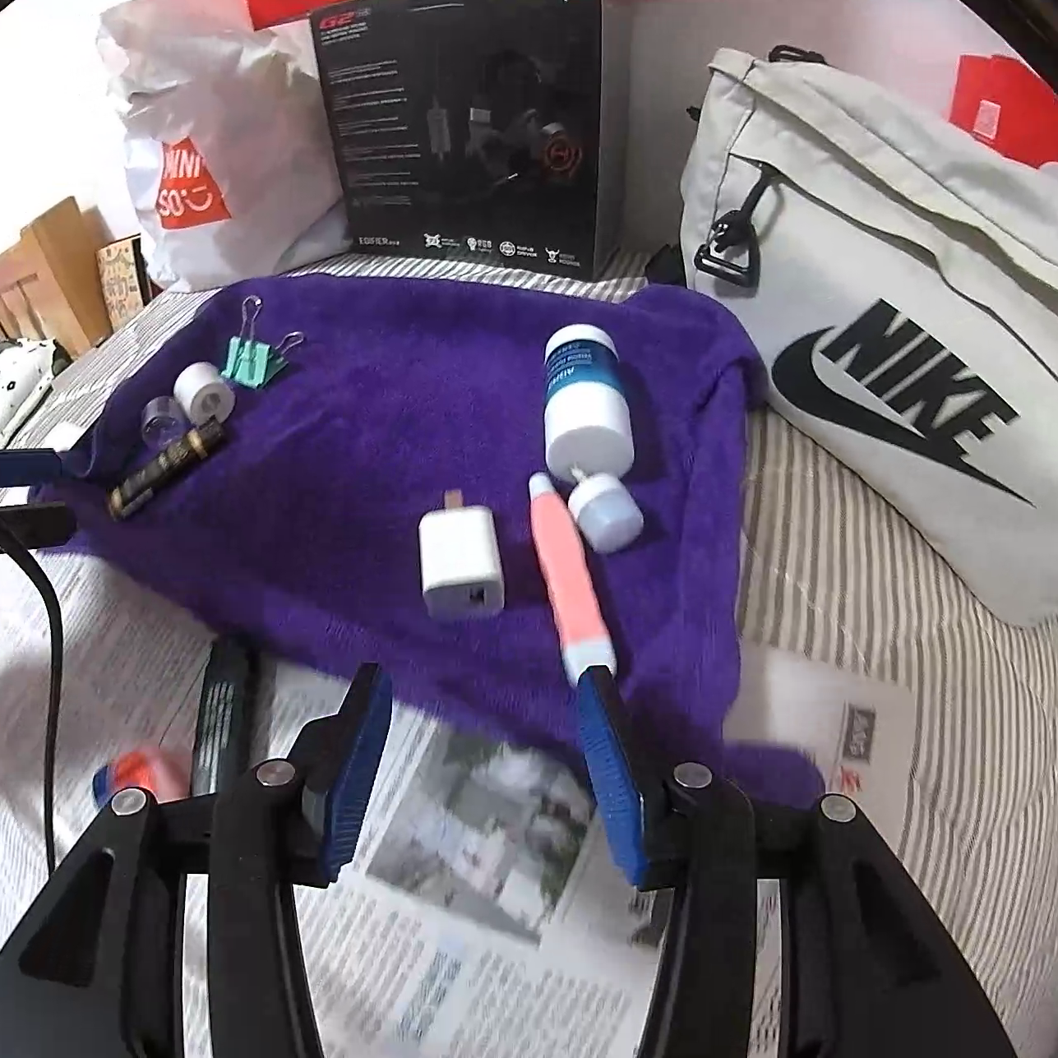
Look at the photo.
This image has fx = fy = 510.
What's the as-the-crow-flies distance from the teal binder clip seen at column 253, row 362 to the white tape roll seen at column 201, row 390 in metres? 0.042 m.
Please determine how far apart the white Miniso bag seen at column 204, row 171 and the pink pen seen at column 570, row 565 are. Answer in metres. 0.373 m.
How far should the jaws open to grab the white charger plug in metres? 0.026 m.
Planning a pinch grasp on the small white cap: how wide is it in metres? 0.022 m.
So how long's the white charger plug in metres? 0.039 m.
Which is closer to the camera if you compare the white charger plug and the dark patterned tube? The white charger plug.
